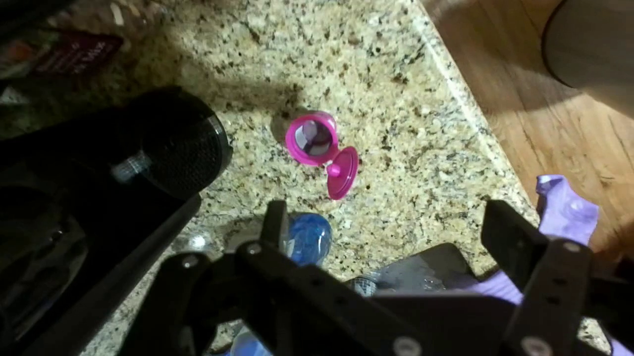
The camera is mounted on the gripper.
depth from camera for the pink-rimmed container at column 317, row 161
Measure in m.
I'd estimate 0.366 meters.
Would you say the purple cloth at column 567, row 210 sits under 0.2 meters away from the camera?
No.
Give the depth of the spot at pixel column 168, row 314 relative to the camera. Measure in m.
Close to 0.087 meters.
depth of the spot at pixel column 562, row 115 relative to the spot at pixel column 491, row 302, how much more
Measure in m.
The gap is 1.058 meters.
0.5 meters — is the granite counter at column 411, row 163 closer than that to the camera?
Yes.
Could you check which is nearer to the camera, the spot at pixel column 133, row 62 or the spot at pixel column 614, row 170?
That's the spot at pixel column 133, row 62.
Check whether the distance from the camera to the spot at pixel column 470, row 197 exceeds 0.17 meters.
Yes.
